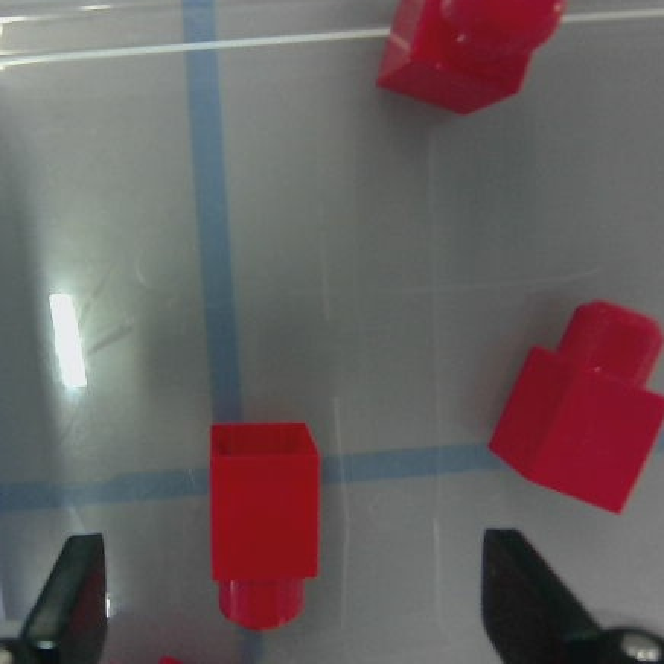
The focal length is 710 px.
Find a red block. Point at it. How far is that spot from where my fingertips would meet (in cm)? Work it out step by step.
Where the fingertips would meet: pixel (290, 554), depth ≈ 16.0 cm
Red block: pixel (582, 421), depth ≈ 19.8 cm
Ahead = object depth - fingertip depth = 19.8 - 16.0 = 3.8 cm
Right of the fingertips ≈ 8.5 cm
Down from the fingertips ≈ -2.4 cm
Total distance = sqrt(ahead^2 + right^2 + down^2) = sqrt(3.8^2 + 8.5^2 + (-2.4)^2) = 9.6 cm
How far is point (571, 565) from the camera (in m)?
0.242
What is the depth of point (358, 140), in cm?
21.8
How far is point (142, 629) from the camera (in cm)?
23.9
